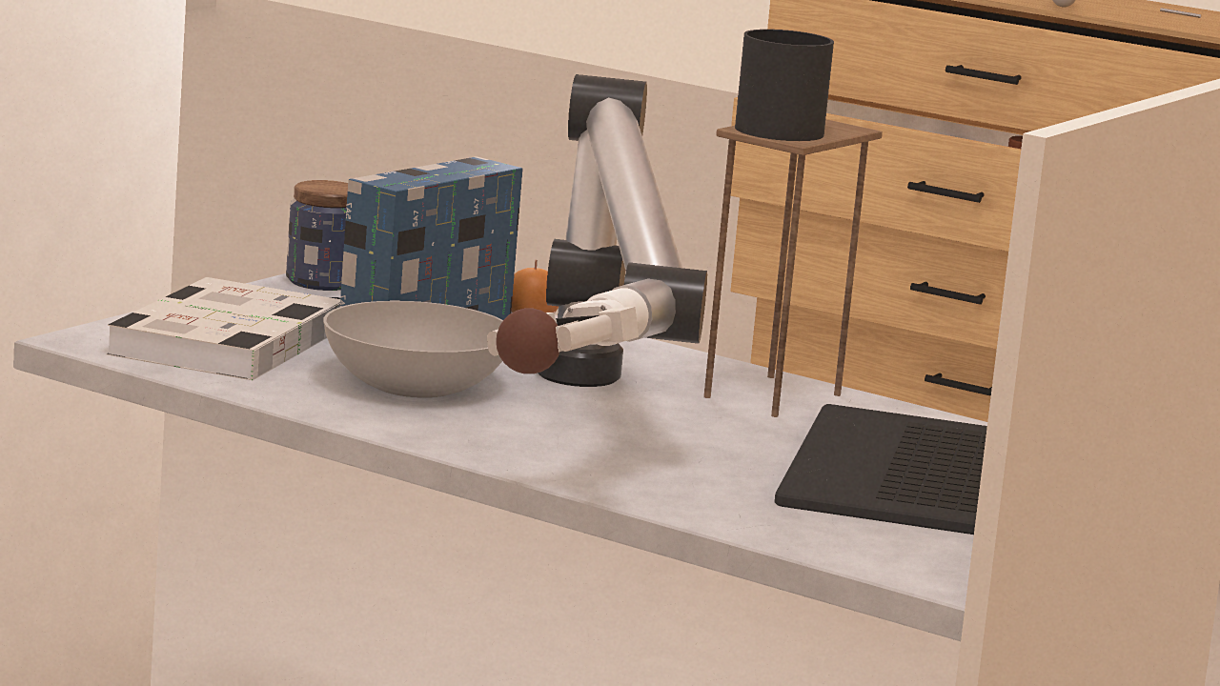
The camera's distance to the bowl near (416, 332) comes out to 321 cm.
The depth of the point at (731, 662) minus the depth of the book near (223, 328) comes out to 107 cm.
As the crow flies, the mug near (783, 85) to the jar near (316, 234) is 64 cm.
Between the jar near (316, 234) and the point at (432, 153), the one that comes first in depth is the jar near (316, 234).
